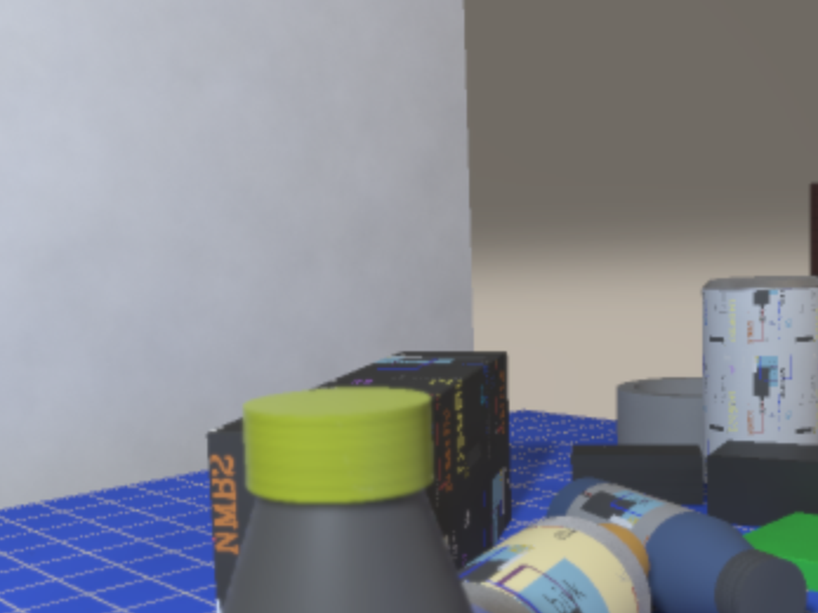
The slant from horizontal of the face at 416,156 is 90 deg.
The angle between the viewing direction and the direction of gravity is 87 deg.
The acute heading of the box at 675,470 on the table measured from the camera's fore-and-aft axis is 80 deg.
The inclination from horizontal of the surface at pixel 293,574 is 70 deg.
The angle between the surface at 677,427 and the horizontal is 90 deg.
